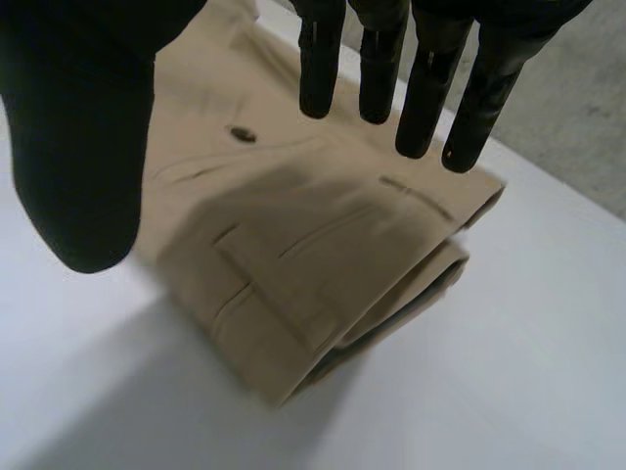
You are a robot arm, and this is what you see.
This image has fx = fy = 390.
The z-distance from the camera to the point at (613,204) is 600 millimeters.
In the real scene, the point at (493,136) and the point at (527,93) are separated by 80 millimeters, point to point.
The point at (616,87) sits 543 millimeters from the camera.
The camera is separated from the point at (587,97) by 563 millimeters.
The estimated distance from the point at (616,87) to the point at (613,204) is 176 millimeters.
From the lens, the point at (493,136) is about 643 millimeters away.
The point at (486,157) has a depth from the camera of 587 millimeters.
